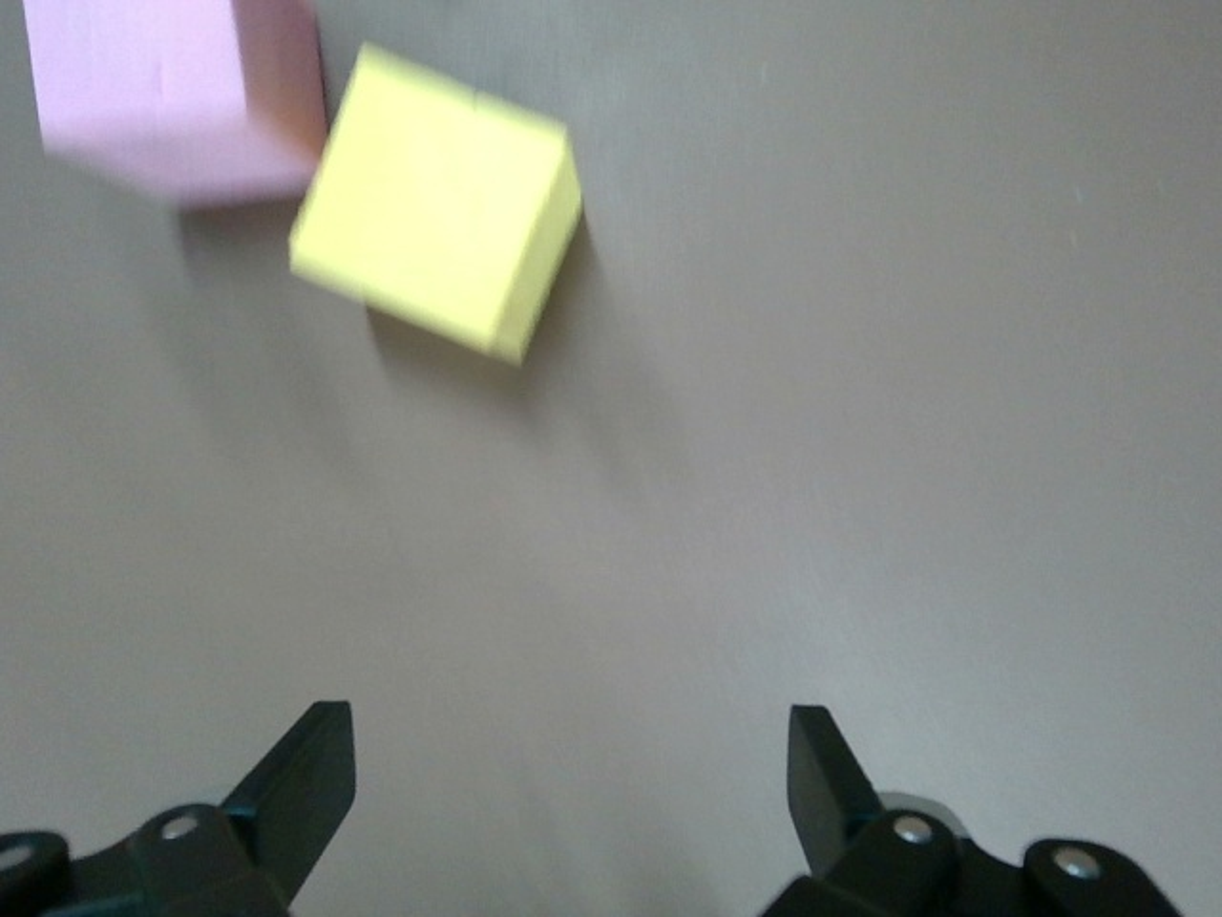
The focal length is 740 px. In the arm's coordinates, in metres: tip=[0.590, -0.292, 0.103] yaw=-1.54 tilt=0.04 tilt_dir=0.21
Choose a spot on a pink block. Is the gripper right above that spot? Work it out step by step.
Pink block: pixel (188, 100)
Going straight down, the gripper lands at: (592, 621)
Error right in the picture ≈ -0.106 m
Error up in the picture ≈ 0.164 m
Picture right, in the arm's axes = (cos(yaw), sin(yaw)) = (cos(-1.54), sin(-1.54)) = (0.031, -1.000)
Picture up, in the arm's axes = (-sin(yaw), cos(yaw)) = (1.000, 0.031)
Move = error right * picture right + error up * picture up = -0.106 * (0.031, -1.000) + 0.164 * (1.000, 0.031) = (0.161, 0.111) m
Target = tip + move = (0.590, -0.292) + (0.161, 0.111) = (0.751, -0.181) m
Distance to move = sqrt(0.161^2 + 0.111^2) = 0.196 m
Lined up (within 0.02 m)? 0.196 >= 0.02, so no
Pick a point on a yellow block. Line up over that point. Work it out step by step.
Yellow block: pixel (443, 201)
Going straight down, the gripper lands at: (592, 621)
Error right in the picture ≈ -0.035 m
Error up in the picture ≈ 0.134 m
Picture right, in the arm's axes = (cos(yaw), sin(yaw)) = (cos(-1.54), sin(-1.54)) = (0.031, -1.000)
Picture up, in the arm's axes = (-sin(yaw), cos(yaw)) = (1.000, 0.031)
Move = error right * picture right + error up * picture up = -0.035 * (0.031, -1.000) + 0.134 * (1.000, 0.031) = (0.133, 0.039) m
Target = tip + move = (0.590, -0.292) + (0.133, 0.039) = (0.723, -0.253) m
Distance to move = sqrt(0.133^2 + 0.039^2) = 0.139 m
Lined up before moving (within 0.02 m)? 0.139 >= 0.02, so no
